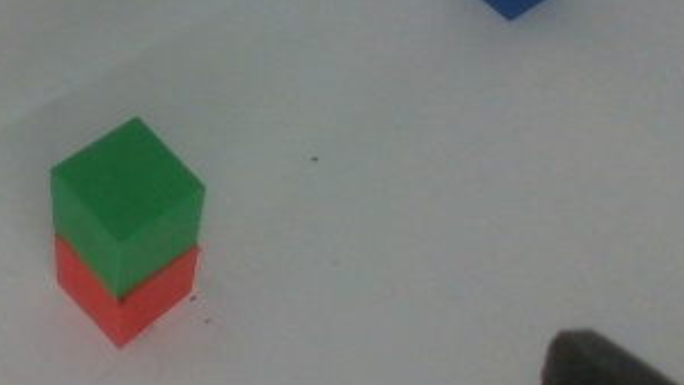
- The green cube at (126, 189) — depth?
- 44.9 centimetres from the camera.
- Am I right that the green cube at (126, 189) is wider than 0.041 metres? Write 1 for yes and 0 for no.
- 1
